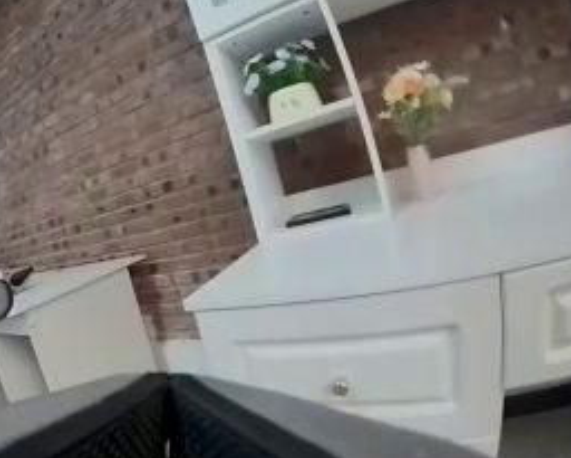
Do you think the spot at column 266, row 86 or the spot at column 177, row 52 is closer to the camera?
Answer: In the depth comparison of the spot at column 266, row 86 and the spot at column 177, row 52, the closer one is the spot at column 266, row 86.
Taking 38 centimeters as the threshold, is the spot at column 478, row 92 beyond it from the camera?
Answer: yep
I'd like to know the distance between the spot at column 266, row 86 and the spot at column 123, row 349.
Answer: The 3D distance between the spot at column 266, row 86 and the spot at column 123, row 349 comes to 96.5 centimeters.
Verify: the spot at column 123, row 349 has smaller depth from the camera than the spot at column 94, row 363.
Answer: nope
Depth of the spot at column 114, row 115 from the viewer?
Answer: The spot at column 114, row 115 appears at a camera distance of 115.1 centimeters.
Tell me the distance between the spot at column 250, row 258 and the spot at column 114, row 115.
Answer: The 3D distance between the spot at column 250, row 258 and the spot at column 114, row 115 comes to 91.4 centimeters.
